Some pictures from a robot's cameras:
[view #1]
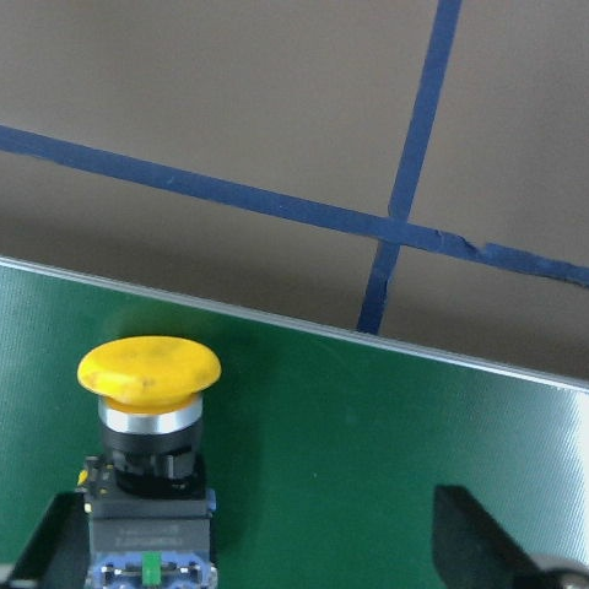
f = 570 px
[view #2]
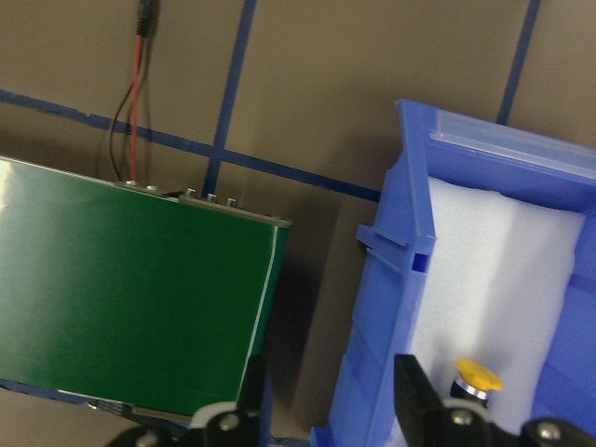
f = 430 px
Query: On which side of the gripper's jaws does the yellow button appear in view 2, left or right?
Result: right
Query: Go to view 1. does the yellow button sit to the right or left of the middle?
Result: left
